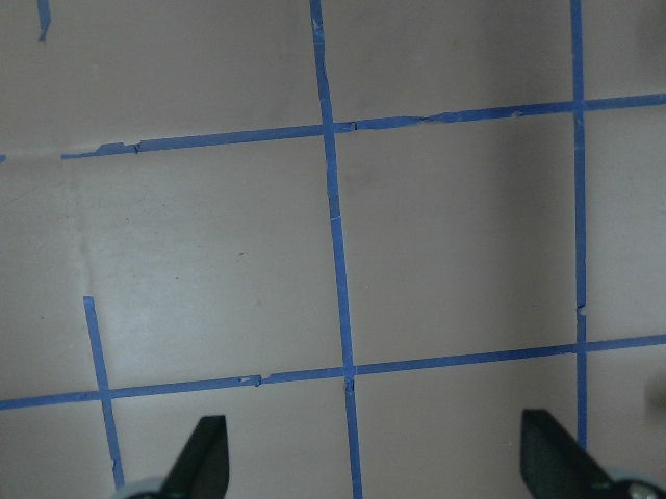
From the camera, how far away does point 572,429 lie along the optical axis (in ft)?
1.66

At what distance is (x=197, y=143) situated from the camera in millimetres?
453

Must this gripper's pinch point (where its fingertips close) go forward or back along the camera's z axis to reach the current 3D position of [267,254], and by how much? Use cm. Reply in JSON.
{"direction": "forward", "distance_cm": 31.0}

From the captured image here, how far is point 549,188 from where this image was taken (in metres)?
0.47

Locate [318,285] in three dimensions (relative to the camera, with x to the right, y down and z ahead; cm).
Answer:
(-1.6, 3.5, 47.6)

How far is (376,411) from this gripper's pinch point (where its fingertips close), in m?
0.36

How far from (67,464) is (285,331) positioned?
268 millimetres

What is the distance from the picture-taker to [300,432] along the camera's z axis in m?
0.50

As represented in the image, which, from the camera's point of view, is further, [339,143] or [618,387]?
[618,387]

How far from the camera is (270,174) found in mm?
459

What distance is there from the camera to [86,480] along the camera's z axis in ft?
1.64

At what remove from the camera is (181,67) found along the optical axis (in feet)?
1.45

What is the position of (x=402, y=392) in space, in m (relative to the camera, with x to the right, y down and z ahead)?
(0.069, 0.147, 0.496)

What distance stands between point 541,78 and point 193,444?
45.1 centimetres

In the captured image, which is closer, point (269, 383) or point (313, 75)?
point (313, 75)

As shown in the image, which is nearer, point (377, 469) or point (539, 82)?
point (539, 82)

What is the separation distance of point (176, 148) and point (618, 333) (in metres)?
0.47

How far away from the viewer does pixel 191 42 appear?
44.0 cm

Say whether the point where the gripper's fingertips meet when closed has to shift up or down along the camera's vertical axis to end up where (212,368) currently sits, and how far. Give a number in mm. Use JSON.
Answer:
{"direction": "down", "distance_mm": 62}

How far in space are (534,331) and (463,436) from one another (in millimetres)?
132

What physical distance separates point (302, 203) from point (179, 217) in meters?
0.12

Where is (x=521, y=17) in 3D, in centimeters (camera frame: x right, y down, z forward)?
(17.1, -21.4, 44.4)

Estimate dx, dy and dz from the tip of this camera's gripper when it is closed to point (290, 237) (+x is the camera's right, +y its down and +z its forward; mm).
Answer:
(-55, -69, 309)

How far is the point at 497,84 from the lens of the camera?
45.2cm

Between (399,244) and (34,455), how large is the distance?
0.43 m
